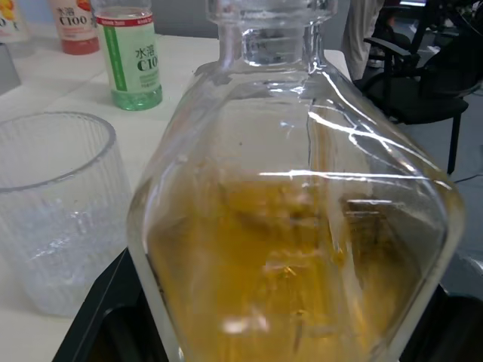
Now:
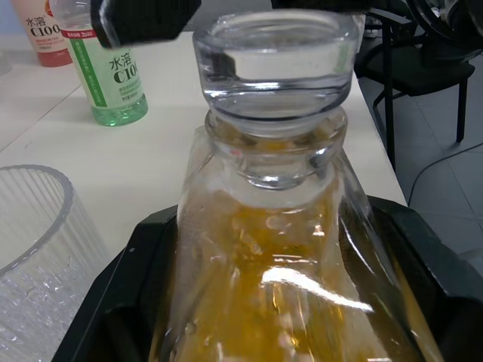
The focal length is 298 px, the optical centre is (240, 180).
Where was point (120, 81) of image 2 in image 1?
[142, 69]
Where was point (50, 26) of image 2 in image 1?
[78, 17]
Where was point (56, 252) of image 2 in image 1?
[101, 173]
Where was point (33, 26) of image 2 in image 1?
[62, 15]
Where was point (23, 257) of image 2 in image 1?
[79, 169]
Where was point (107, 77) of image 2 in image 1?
[131, 64]
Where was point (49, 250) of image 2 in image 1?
[97, 169]
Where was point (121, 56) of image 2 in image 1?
[146, 47]
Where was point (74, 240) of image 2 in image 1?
[113, 169]
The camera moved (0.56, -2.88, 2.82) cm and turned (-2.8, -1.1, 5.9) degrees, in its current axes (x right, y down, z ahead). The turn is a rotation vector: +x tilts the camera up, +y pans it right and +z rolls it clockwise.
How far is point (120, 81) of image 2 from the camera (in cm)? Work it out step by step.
Same point in image 1: (142, 69)
Lens distortion: small
Without the rotation = (142, 69) rotated by (2.8, 1.1, -5.9) degrees = (135, 64)
Disparity in y = 64 - 81 = -17 px
Pixels from centre = 64 - 180 = -116 px
Depth = (focal length * move down - pixels from centre * move ahead) / disparity = (298 * (-2.88) - (-116) * 2.82) / (-17) = (-858.24 - (-327.12)) / (-17) = -531.12 / (-17) = 31.2 cm
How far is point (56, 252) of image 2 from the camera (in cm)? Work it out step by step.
Same point in image 1: (101, 173)
Lens distortion: small
Without the rotation = (101, 173) rotated by (2.8, 1.1, -5.9) degrees = (107, 172)
Disparity in y = 172 - 252 = -80 px
Pixels from centre = 172 - 180 = -8 px
Depth = (focal length * move down - pixels from centre * move ahead) / disparity = (298 * (-2.88) - (-8) * 2.82) / (-80) = (-858.24 - (-22.56)) / (-80) = -835.68 / (-80) = 10.4 cm
